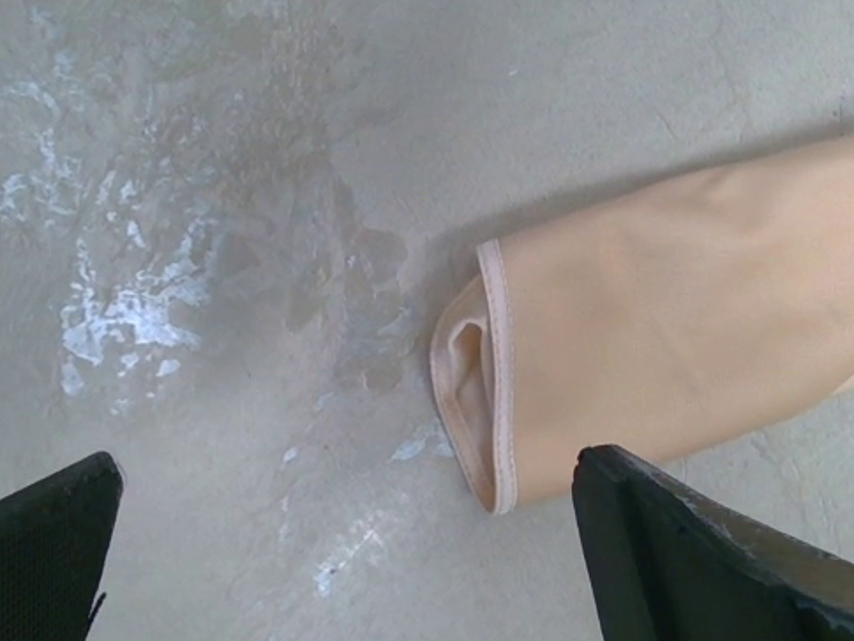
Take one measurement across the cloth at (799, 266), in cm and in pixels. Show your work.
Actual size ≈ 8.6 cm
Opposite edges: (765, 158), (838, 390)
Apparent size = sqrt((838 - 765)^2 + (390 - 158)^2) = 243 px
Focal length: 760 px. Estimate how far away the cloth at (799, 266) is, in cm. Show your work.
Depth = focal length * actual size / apparent size = 760 * 8.6 / 243 = 26.9 cm
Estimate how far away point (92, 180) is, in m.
0.246
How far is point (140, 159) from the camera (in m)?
0.247
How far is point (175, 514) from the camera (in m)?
0.272
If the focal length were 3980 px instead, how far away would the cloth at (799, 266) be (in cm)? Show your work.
Depth = focal length * actual size / apparent size = 3980 * 8.6 / 243 = 140.9 cm
